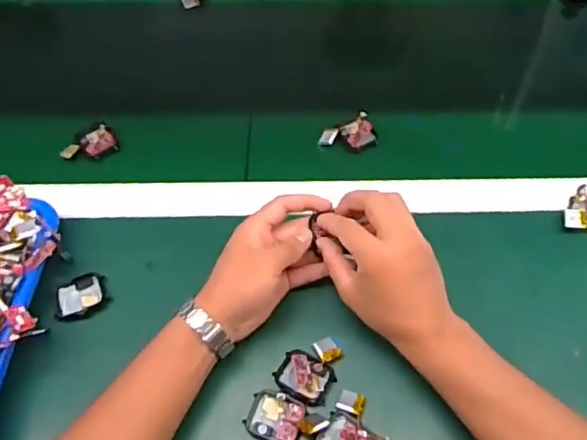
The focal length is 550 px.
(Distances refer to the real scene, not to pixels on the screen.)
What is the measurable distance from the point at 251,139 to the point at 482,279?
28.5cm

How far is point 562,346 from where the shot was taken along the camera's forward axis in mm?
463

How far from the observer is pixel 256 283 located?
45.0 cm

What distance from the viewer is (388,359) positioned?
472 mm

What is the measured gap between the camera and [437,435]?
0.431 m

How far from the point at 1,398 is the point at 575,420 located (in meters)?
0.441

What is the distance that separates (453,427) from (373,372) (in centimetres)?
7.8

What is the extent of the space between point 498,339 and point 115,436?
1.050ft

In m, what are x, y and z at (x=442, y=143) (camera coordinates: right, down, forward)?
(0.168, -0.086, 0.612)

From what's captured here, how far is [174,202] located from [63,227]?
111 millimetres

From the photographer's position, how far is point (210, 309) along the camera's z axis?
442 millimetres

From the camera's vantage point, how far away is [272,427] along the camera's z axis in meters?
0.443

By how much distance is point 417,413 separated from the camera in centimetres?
44.3

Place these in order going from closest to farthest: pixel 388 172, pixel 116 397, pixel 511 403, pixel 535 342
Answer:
pixel 511 403 < pixel 116 397 < pixel 535 342 < pixel 388 172

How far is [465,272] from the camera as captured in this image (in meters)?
0.508

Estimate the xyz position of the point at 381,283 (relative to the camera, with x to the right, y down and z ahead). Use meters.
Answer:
(0.067, 0.048, 0.419)

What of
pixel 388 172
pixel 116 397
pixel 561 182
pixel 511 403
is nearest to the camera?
pixel 511 403

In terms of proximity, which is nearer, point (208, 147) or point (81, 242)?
point (81, 242)

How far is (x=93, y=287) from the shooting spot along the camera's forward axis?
53.3 centimetres

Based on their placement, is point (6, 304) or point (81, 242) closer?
point (6, 304)

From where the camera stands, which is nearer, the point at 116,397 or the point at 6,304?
the point at 116,397

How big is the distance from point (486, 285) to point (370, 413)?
6.41 inches

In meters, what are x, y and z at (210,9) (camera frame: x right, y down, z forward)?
(-0.110, -0.283, 0.767)
